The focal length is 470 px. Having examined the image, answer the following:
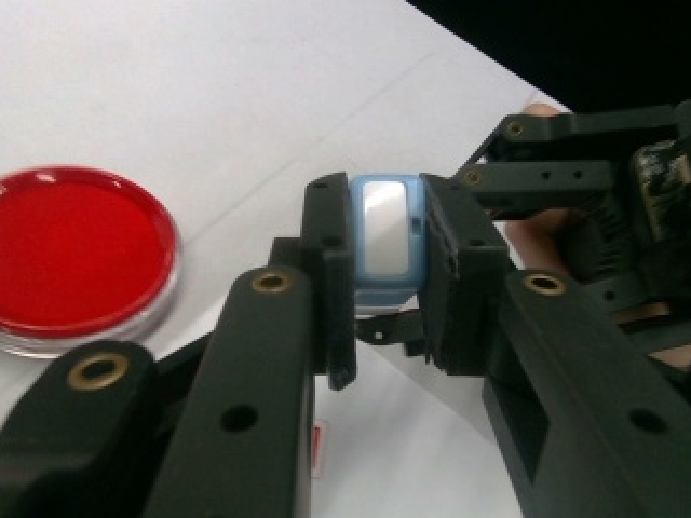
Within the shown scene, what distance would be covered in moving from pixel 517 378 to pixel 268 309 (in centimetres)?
4.4

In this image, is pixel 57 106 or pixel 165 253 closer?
pixel 165 253

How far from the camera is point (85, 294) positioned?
0.546 feet

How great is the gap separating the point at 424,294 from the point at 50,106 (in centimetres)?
21.3

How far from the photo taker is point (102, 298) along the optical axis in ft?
0.550

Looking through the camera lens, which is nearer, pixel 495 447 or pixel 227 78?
pixel 495 447

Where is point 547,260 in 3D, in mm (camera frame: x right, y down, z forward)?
(81, 0, 187)

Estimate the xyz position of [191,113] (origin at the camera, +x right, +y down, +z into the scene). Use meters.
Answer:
(-0.084, -0.079, 0.255)

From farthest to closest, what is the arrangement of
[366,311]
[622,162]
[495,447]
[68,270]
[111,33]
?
1. [111,33]
2. [495,447]
3. [68,270]
4. [622,162]
5. [366,311]

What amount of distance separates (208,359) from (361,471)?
0.448 ft

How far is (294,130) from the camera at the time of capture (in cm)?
27.8

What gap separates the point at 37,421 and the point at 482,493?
0.182 meters

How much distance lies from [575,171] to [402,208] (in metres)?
0.075

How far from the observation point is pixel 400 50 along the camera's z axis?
0.386 metres

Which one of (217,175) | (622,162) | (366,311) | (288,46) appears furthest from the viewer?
(288,46)

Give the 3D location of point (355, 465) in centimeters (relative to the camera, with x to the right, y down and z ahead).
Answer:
(0.4, 7.9, 17.9)

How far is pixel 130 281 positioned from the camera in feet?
0.575

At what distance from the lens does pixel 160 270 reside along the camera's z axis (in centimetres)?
18.2

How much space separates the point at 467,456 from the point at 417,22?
383 mm

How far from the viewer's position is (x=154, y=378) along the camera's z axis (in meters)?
0.065

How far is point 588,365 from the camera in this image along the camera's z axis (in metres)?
0.061

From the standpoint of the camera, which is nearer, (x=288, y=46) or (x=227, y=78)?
(x=227, y=78)

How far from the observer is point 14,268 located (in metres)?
0.163
